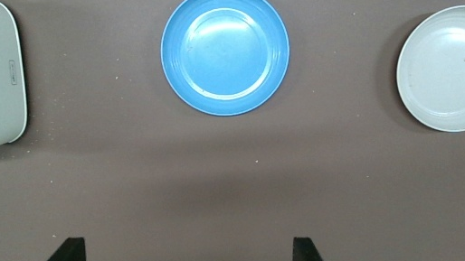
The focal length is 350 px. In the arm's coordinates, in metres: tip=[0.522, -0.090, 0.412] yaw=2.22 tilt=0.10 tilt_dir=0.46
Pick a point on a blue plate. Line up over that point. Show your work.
Blue plate: at (224, 40)
Where the gripper would land: (211, 104)
Gap right in the image: about 0.023 m
Gap up in the image: about 0.102 m
Image right, in the arm's axes = (cos(yaw), sin(yaw)) = (cos(2.22), sin(2.22)) = (-0.605, 0.797)
Image up, in the arm's axes = (-sin(yaw), cos(yaw)) = (-0.797, -0.605)
Move = gap right * image right + gap up * image up = 0.023 * (-0.605, 0.797) + 0.102 * (-0.797, -0.605) = (-0.095, -0.043) m
Goal = tip + move = (0.522, -0.090) + (-0.095, -0.043) = (0.427, -0.133) m
Distance to move = sqrt((-0.095)^2 + (-0.043)^2) = 0.104 m
Already lined up (within 0.02 m)? 0.104 >= 0.02, so no
